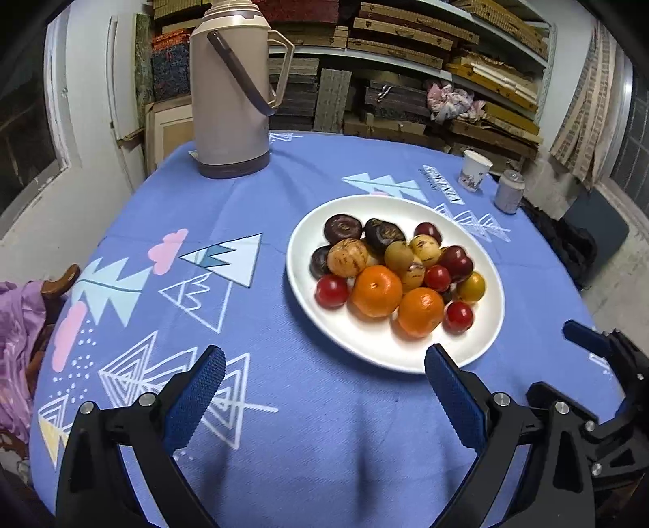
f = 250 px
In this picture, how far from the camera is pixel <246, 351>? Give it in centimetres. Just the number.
21.6
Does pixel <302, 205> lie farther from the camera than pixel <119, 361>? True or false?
true
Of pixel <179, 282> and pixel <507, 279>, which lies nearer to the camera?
pixel <179, 282>
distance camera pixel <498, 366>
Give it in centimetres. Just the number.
22.0
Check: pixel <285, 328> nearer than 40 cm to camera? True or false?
true
